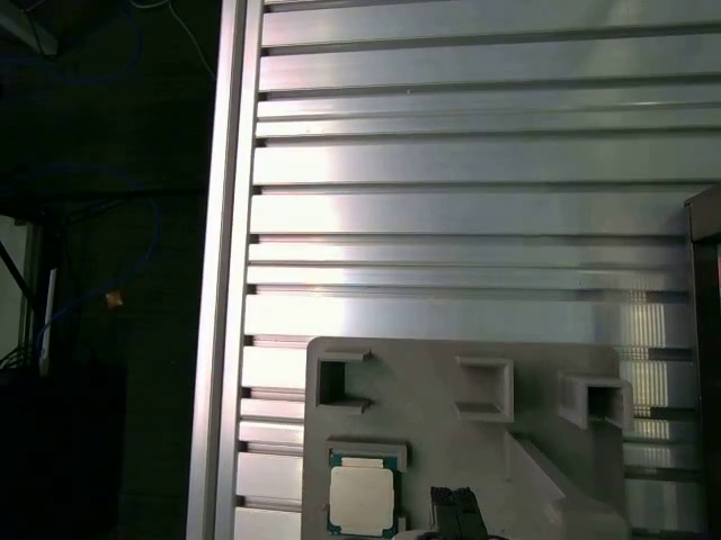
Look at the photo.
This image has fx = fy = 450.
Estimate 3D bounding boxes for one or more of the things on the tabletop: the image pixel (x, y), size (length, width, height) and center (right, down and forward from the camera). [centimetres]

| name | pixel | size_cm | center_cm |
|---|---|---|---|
| gray plastic fixture | [582, 399] | [3.4, 3.2, 4.3] | [14.7, 8.2, 28.3] |
| gray plastic fixture | [497, 406] | [3.9, 3.3, 4.3] | [7.9, 7.5, 29.3] |

